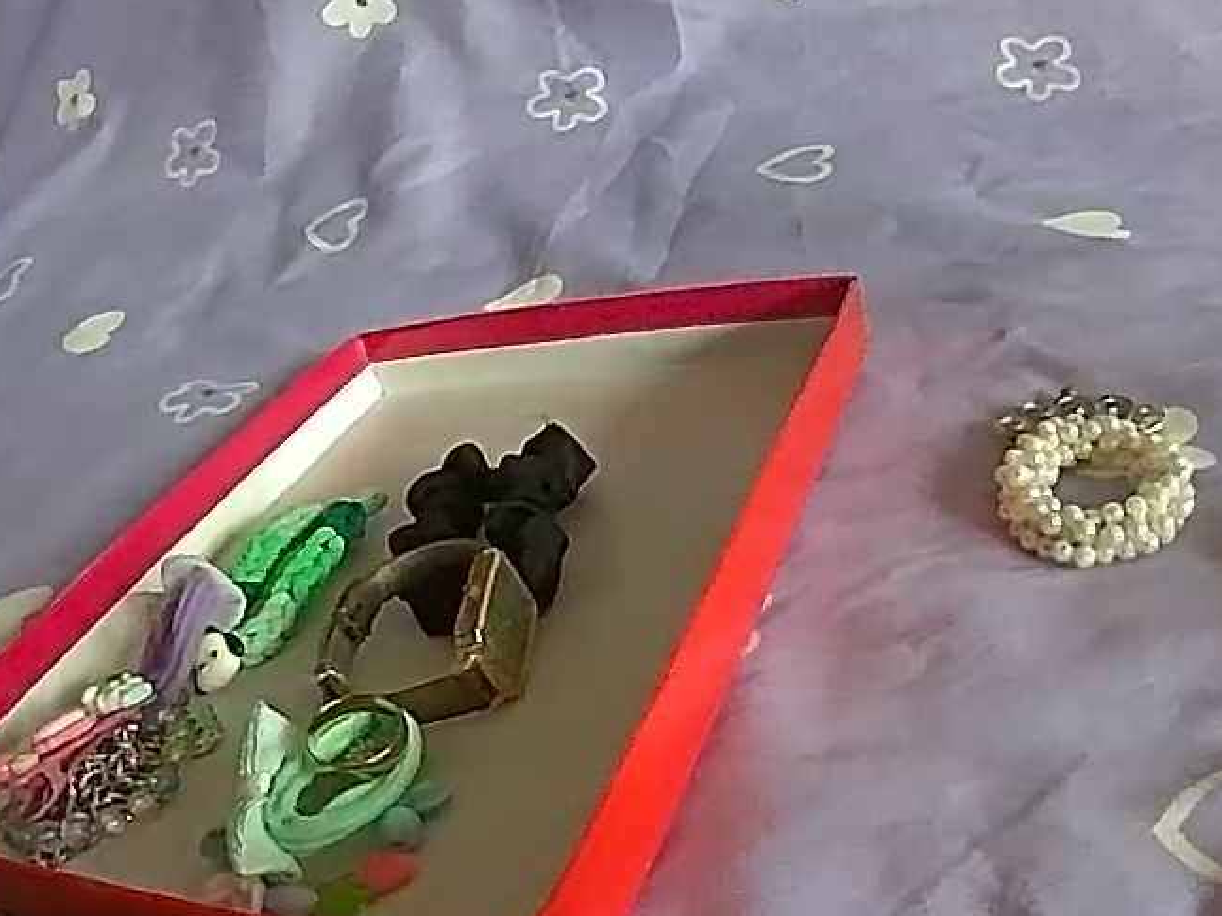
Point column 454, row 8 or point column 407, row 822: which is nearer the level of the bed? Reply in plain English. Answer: Of point column 454, row 8 and point column 407, row 822, point column 407, row 822 is lower.
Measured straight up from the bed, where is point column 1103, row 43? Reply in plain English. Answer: Measured up from the bed, point column 1103, row 43 is at 8.1 cm.
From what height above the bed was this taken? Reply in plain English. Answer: The lens's height over the bed is 15.9 cm.
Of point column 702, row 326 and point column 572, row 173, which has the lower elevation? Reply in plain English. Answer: Of point column 702, row 326 and point column 572, row 173, point column 702, row 326 is lower.
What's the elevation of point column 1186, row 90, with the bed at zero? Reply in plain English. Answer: Measured up from the bed, point column 1186, row 90 is at 6.0 cm.
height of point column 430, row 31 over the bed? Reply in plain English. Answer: Relative to the bed, the height of point column 430, row 31 is 12.6 cm.
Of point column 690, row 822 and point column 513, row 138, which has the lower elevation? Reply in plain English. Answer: The one that's lower is point column 690, row 822.
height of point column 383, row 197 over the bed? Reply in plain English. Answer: Measured up from the bed, point column 383, row 197 is at 4.9 cm.
